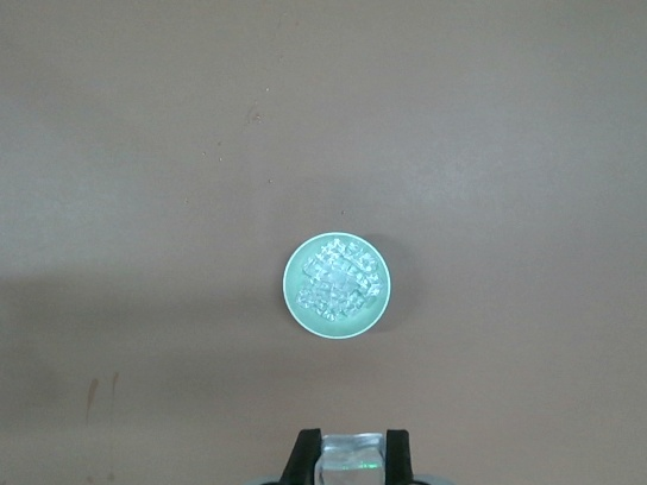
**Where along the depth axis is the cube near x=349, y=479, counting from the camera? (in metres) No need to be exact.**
0.15 metres, roughly.

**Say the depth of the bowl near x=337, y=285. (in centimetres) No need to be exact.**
The bowl near x=337, y=285 sits about 60 centimetres away.

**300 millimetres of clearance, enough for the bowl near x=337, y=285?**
yes

